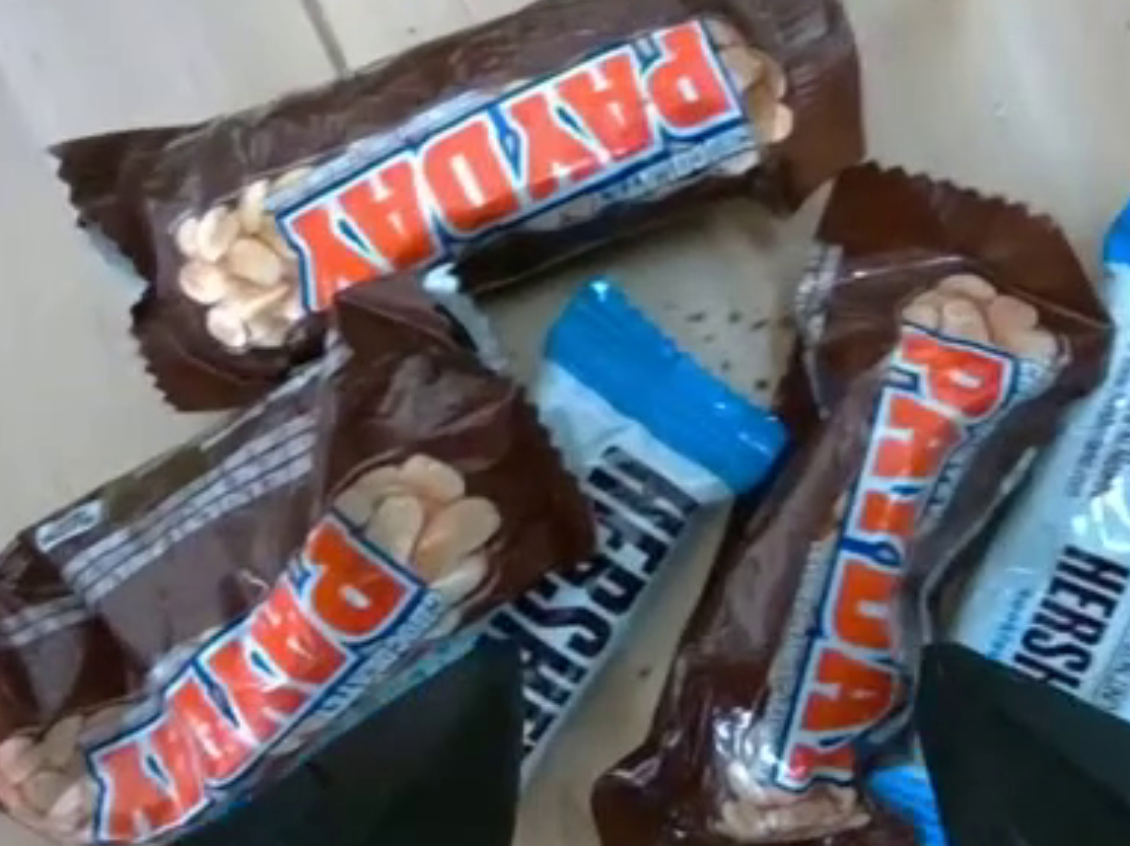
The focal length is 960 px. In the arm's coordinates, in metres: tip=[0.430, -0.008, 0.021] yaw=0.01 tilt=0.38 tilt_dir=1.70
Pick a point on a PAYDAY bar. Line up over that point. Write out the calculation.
PAYDAY bar: pixel (871, 593)
Going straight down, the gripper lands at: (727, 682)
Offset right in the picture ≈ 0.016 m
Offset up in the picture ≈ 0.010 m
Picture right, in the arm's axes = (cos(yaw), sin(yaw)) = (cos(0.01), sin(0.01)) = (1.000, 0.010)
Picture up, in the arm's axes = (-sin(yaw), cos(yaw)) = (-0.010, 1.000)
Move = offset right × picture right + offset up × picture up = 0.016 × (1.000, 0.010) + 0.010 × (-0.010, 1.000) = (0.016, 0.010) m
Goal = tip + move = (0.430, -0.008) + (0.016, 0.010) = (0.446, 0.002) m
Length of the move = √(0.016² + 0.010²) = 0.019 m
Lined up to begin with (within 0.02 m)? 0.019 < 0.02, so yes
